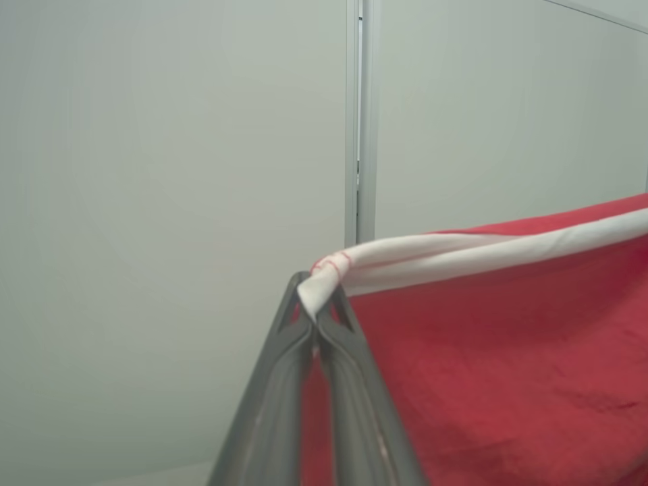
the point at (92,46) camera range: 49.4 centimetres.
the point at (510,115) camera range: 80.3 centimetres.
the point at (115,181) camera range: 53.2 centimetres.
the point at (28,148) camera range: 48.0 centimetres.
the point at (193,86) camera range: 55.9 centimetres.
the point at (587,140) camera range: 89.8 centimetres.
